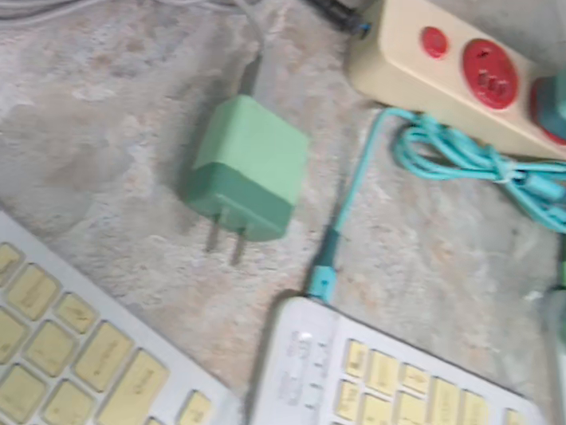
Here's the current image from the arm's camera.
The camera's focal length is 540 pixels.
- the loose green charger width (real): 1.8 inches.
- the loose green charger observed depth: 8.4 inches.
